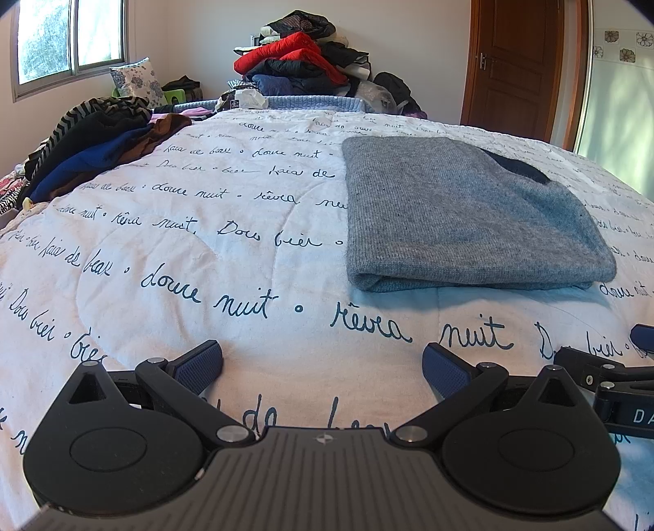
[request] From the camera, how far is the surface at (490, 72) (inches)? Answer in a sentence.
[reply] The camera is 70.8 in from the surface at (490, 72).
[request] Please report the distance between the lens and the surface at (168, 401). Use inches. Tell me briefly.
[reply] Close to 2.8 in.
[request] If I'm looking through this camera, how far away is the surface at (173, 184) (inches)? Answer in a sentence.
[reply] I'd say 11.9 in.
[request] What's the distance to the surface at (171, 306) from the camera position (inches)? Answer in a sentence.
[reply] I'd say 6.3 in.
